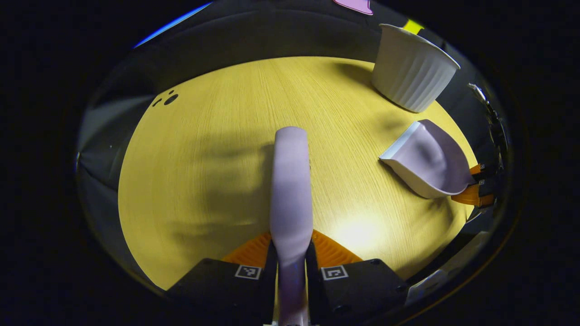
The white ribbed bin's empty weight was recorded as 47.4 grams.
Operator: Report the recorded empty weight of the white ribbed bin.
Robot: The white ribbed bin's empty weight was recorded as 47.4 grams.
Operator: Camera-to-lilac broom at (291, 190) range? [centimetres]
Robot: 11.0
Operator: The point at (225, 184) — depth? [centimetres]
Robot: 16.1
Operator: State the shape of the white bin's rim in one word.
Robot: Round
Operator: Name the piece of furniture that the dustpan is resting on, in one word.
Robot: Table
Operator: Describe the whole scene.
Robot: A gripper with orange fingers holds a pale lilac handled object over a light wood-grain surface. To the right are a white ribbed bin and a lilac dustpan, with another orange-fingered gripper at the dustpan's edge. The surroundings are dark, and the wide-angle lens bends the view.
